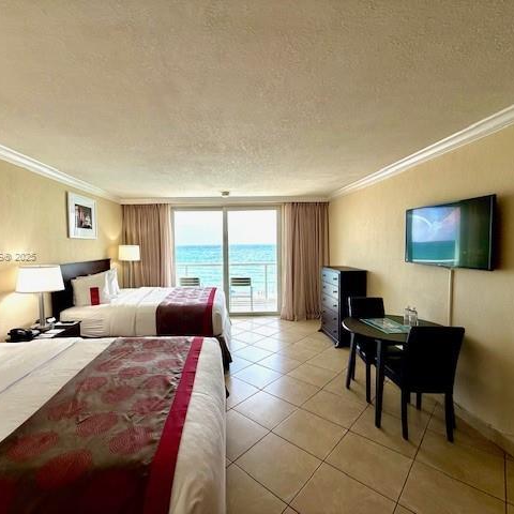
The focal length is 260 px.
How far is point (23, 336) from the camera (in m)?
2.359
